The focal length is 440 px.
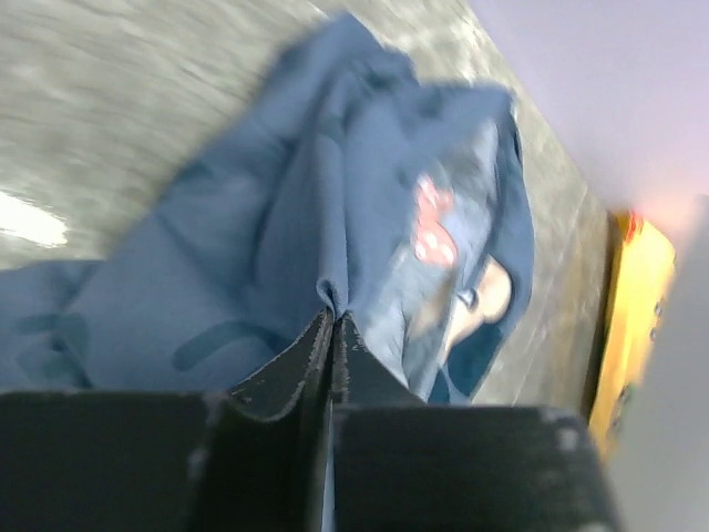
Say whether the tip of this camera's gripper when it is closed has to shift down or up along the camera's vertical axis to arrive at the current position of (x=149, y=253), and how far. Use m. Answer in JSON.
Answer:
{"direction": "up", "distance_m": 0.026}

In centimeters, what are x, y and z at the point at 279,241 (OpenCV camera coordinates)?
(-4.1, -1.6, 24.3)

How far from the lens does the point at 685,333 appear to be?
2.359ft

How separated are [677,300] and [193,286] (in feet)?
2.605

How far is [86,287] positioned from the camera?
228 mm

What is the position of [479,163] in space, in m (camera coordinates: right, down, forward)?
(0.111, -0.093, 0.382)

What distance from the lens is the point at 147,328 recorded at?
22.8cm

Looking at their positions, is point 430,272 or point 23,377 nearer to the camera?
point 23,377

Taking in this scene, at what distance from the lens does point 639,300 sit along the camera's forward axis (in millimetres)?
697

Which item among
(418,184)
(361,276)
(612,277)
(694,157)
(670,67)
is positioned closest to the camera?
(361,276)

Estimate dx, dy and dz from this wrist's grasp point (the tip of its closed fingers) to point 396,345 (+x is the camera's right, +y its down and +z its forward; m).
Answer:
(0.038, 0.039, 0.175)

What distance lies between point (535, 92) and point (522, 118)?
42 millimetres

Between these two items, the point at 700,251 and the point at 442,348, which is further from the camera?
the point at 700,251

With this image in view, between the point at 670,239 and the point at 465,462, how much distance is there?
934 mm

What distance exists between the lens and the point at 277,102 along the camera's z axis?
0.934 feet

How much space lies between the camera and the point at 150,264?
240 millimetres

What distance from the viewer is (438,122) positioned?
1.092 feet

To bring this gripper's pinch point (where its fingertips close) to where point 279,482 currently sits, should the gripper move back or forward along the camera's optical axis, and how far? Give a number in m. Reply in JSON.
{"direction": "back", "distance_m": 0.092}

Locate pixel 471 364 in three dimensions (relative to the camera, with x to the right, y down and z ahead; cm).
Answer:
(11.5, 9.3, 42.1)

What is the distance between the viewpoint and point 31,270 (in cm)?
22.2

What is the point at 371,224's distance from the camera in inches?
11.12

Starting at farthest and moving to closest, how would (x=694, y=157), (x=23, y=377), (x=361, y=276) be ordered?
(x=694, y=157), (x=361, y=276), (x=23, y=377)

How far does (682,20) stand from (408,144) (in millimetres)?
350

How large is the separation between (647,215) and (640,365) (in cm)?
25.6

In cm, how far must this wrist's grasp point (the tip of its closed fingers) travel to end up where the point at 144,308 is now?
13.4

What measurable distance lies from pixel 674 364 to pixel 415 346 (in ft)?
1.954

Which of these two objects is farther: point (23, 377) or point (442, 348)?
point (442, 348)
